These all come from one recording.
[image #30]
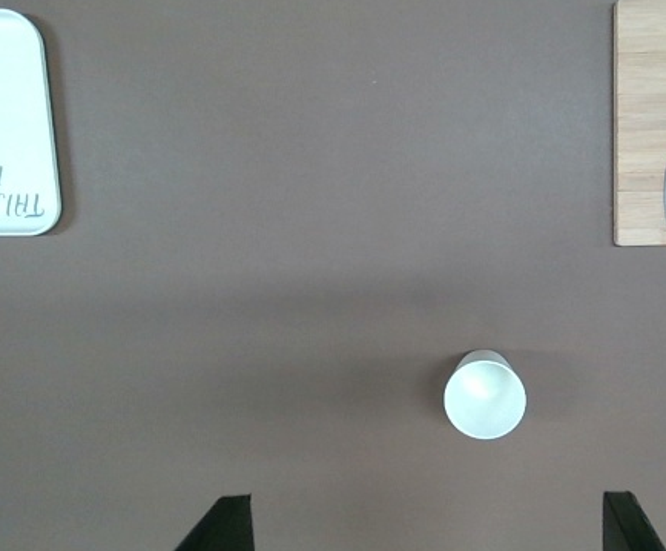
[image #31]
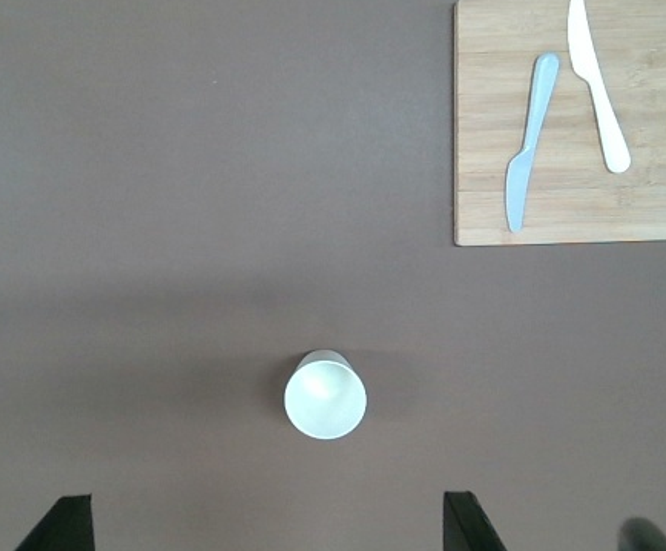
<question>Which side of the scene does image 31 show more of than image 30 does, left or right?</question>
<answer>Right.</answer>
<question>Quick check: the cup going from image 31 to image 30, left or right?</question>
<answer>Right.</answer>
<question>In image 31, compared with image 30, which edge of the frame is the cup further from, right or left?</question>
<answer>Right.</answer>
